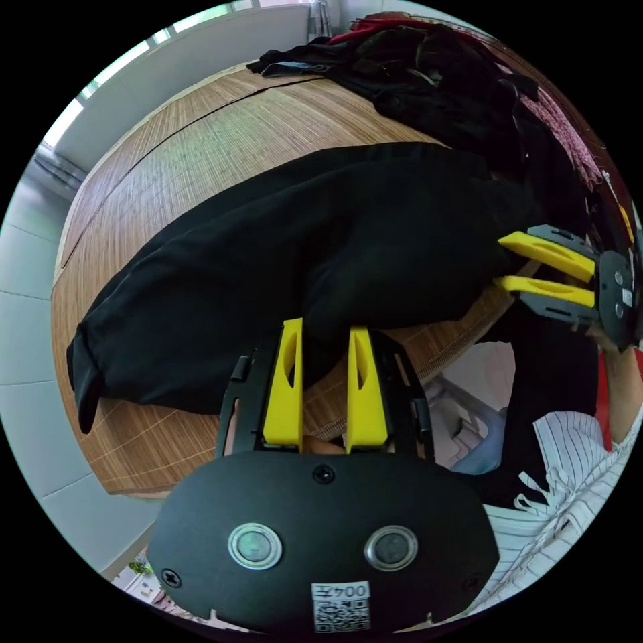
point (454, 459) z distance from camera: 74 centimeters
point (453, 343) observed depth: 23 centimeters
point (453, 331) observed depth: 23 centimeters
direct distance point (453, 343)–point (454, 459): 102 centimeters
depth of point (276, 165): 26 centimeters
